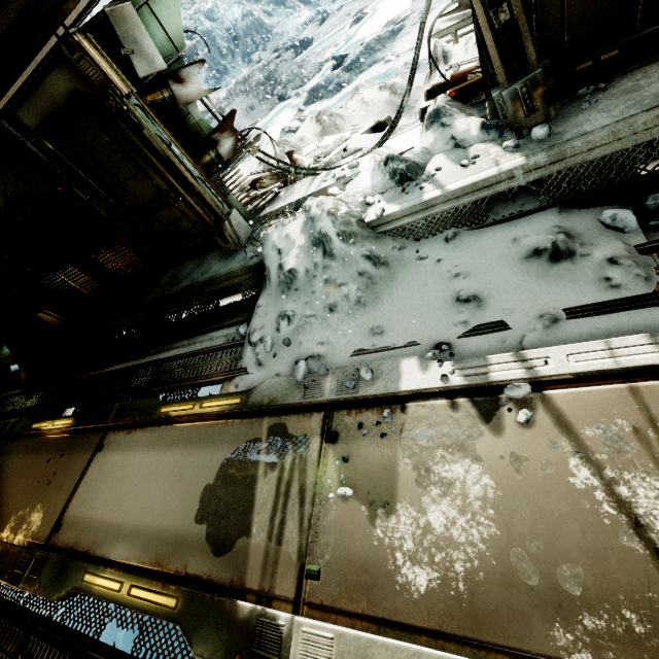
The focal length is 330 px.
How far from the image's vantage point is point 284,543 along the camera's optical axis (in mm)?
2480

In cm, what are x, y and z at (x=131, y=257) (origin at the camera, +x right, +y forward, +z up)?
(-374, 622, 135)

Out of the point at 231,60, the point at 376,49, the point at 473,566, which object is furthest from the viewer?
the point at 231,60

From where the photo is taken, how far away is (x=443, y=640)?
1.76 metres

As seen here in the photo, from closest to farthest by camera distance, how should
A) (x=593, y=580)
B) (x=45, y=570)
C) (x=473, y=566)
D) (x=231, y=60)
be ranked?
1. (x=593, y=580)
2. (x=473, y=566)
3. (x=45, y=570)
4. (x=231, y=60)

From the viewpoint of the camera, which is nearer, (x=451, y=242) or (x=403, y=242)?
(x=451, y=242)

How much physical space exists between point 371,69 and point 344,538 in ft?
44.0

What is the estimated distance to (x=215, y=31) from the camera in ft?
80.8

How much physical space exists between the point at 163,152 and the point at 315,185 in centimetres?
202

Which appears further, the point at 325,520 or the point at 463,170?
the point at 463,170

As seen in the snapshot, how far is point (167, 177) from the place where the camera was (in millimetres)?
4582

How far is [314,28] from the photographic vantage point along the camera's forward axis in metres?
20.6

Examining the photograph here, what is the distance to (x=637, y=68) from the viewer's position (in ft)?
9.62

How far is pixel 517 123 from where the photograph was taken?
3.15 m

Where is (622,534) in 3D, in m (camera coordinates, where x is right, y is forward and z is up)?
(1.48, 1.66, -1.04)

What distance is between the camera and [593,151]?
2.74m

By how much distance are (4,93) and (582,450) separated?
21.8ft

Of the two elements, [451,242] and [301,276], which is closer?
[451,242]

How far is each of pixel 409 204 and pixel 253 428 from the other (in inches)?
110

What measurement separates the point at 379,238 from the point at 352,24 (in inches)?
776

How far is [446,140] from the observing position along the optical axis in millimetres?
3723

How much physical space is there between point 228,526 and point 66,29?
5.03 m

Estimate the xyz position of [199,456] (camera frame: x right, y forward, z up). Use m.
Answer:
(-1.36, 3.45, -1.33)
